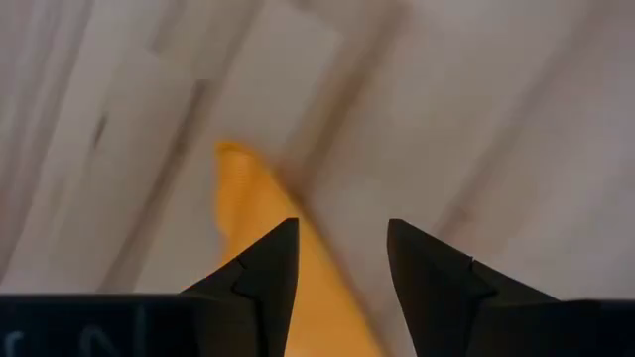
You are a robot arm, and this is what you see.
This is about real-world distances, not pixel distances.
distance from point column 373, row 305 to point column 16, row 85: 0.204 m
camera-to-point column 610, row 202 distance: 0.156 m
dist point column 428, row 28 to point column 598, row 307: 0.129 m
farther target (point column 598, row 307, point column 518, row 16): Point column 518, row 16
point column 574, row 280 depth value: 0.167 m
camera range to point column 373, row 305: 0.173 m
